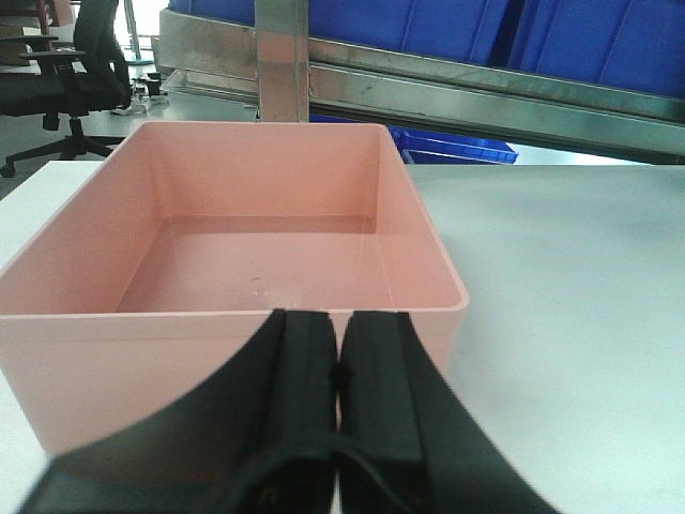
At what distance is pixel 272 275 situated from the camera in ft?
1.486

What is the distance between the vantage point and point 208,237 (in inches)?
20.24

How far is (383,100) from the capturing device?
726 millimetres

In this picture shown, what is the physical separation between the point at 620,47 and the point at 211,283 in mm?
664

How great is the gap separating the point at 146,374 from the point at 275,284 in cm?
18.7

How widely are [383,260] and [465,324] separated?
0.097 meters

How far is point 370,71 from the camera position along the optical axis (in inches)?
27.51

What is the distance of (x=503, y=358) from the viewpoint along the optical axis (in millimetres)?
378

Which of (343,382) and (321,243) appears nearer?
(343,382)

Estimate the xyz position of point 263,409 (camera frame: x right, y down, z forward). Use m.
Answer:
(-0.009, 0.025, 0.075)

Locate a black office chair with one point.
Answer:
(76, 74)

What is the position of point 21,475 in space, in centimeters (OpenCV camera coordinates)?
(-16.2, 12.8, 27.8)

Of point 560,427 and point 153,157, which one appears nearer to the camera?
point 560,427

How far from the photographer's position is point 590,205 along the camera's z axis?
2.073 feet

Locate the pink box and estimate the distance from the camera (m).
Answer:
(138, 363), 0.259 m

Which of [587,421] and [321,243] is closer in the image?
[587,421]

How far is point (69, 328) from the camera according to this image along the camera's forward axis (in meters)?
0.244

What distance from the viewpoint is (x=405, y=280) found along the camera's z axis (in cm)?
38.5

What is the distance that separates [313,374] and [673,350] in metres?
0.399
